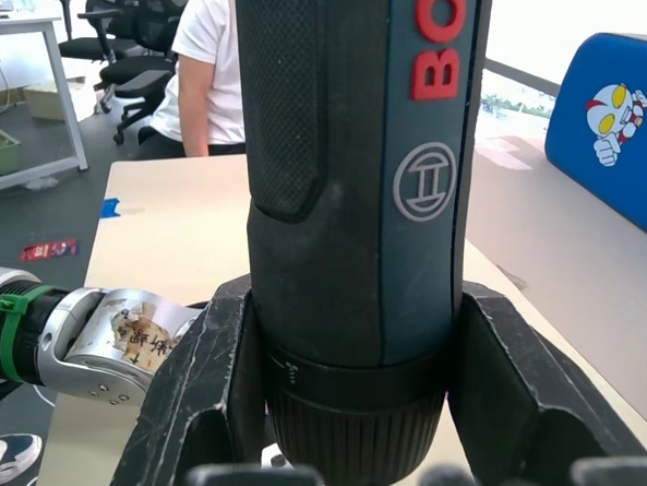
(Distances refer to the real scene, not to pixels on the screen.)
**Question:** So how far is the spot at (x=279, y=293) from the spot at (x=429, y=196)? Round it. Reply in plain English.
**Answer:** Measured point to point, the spot at (x=279, y=293) and the spot at (x=429, y=196) are 3 cm apart.

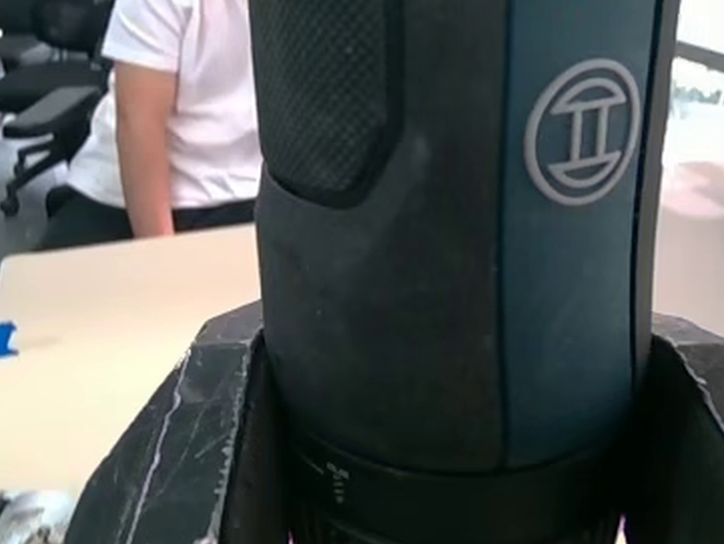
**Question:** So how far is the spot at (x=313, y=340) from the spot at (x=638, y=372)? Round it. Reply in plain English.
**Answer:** Measured point to point, the spot at (x=313, y=340) and the spot at (x=638, y=372) are 3 cm apart.

